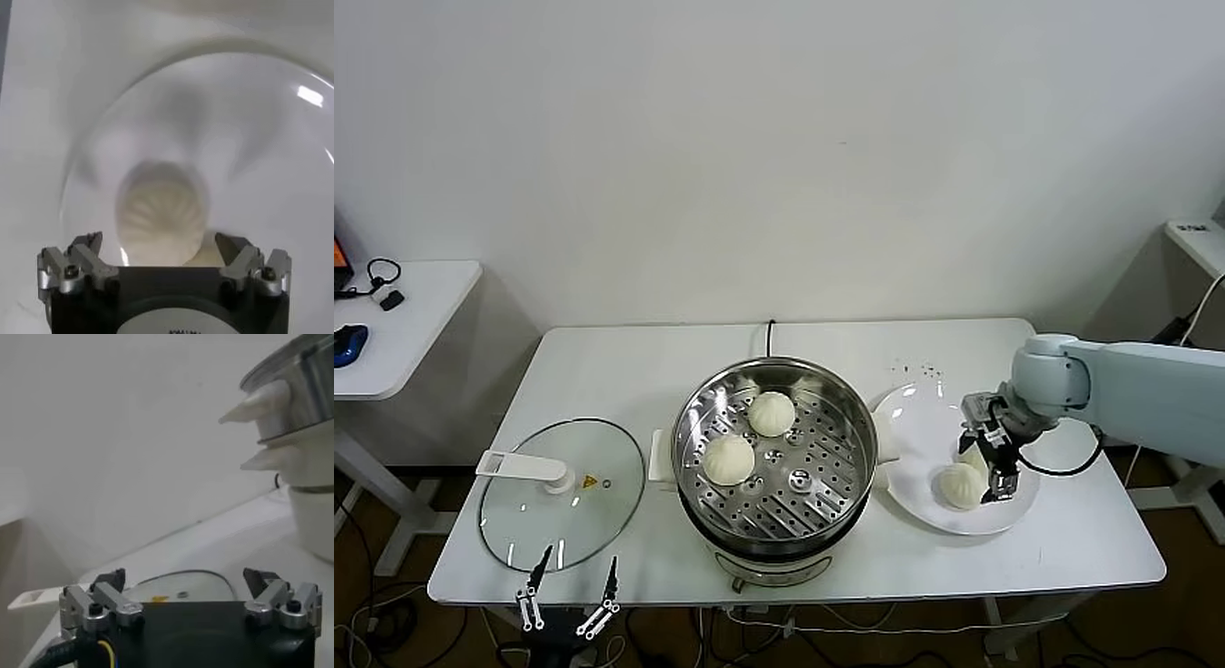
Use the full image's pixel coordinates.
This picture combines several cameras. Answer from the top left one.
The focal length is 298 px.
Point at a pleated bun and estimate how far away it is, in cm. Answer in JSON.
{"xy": [162, 213], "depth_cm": 23.6}
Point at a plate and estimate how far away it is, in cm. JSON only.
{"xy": [325, 162], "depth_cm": 28.5}
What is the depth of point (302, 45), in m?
0.285
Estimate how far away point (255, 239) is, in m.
0.288
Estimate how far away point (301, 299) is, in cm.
29.3
